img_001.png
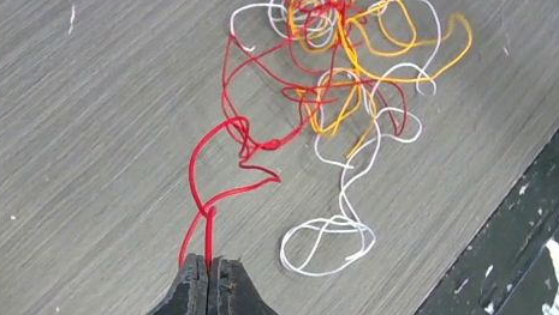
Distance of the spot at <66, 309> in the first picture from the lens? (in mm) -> 353 mm.
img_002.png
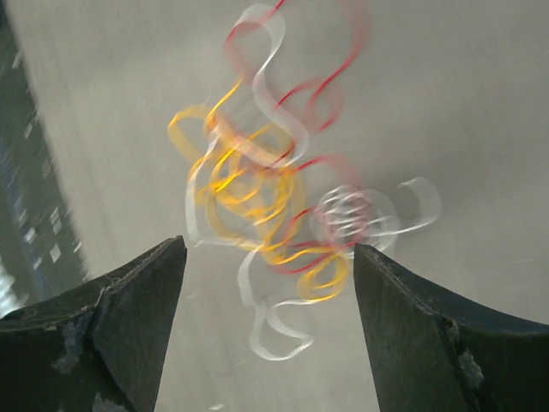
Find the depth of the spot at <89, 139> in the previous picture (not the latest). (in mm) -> 385 mm.
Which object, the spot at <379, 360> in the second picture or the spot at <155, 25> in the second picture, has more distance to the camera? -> The spot at <155, 25> in the second picture.
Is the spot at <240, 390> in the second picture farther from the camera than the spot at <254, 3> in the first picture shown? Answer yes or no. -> No.
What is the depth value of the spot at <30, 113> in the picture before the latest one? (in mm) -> 372 mm.
